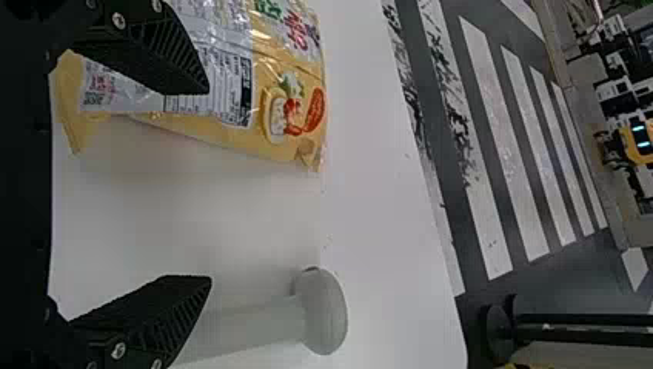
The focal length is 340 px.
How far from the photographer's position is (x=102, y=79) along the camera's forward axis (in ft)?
0.696

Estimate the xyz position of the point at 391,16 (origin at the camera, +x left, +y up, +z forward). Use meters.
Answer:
(-0.396, 1.102, 2.192)

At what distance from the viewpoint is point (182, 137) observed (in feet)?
0.922

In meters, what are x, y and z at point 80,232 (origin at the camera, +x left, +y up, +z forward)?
(0.166, -0.033, 0.219)

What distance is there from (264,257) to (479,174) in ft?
7.936

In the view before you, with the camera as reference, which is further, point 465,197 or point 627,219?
point 627,219

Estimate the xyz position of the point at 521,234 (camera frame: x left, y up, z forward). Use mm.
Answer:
(-1513, -412, 2655)

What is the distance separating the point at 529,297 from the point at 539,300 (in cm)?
19.9

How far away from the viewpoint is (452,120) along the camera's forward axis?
236.9cm

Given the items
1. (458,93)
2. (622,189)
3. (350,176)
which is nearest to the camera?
(350,176)

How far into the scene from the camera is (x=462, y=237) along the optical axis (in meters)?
2.040

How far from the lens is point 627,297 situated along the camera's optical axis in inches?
174.56

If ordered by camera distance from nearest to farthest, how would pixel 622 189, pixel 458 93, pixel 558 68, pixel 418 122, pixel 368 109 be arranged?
1. pixel 368 109
2. pixel 418 122
3. pixel 458 93
4. pixel 558 68
5. pixel 622 189

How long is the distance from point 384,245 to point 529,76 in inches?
183.35

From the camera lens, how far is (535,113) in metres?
3.878

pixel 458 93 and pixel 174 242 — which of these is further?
pixel 458 93

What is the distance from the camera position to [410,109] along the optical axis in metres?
2.034

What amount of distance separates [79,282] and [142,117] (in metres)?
0.117

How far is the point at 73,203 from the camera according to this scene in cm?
22.1

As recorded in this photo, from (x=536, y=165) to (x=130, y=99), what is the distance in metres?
3.878

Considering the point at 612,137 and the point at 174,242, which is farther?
the point at 612,137

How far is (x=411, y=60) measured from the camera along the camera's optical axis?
221.1cm

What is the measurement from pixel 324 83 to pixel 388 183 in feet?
0.578
